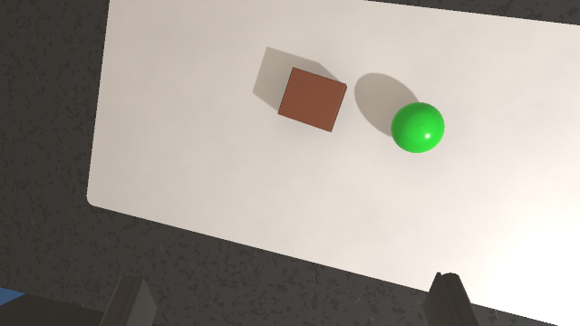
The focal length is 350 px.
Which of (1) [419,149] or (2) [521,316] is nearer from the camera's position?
(1) [419,149]

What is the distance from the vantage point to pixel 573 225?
0.30 m

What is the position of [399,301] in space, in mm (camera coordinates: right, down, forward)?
(103, 131, 332)

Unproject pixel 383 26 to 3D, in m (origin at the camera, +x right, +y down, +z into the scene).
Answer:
(0.084, -0.122, 0.315)

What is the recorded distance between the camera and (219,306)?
370mm

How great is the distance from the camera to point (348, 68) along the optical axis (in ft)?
1.06

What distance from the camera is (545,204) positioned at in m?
0.30

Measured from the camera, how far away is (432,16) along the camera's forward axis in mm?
307

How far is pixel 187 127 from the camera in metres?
0.36

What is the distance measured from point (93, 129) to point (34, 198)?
0.375 feet

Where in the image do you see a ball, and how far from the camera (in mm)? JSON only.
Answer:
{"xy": [418, 127], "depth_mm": 276}

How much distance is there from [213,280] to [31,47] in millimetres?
327

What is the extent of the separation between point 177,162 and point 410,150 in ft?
0.76

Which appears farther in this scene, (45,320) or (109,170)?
(45,320)

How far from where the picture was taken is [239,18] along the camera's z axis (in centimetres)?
34.1

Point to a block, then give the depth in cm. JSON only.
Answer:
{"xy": [312, 99], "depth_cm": 30.9}

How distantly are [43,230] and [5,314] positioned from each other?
1.862ft

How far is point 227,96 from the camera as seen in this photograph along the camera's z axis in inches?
13.78

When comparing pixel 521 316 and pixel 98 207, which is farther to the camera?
pixel 98 207
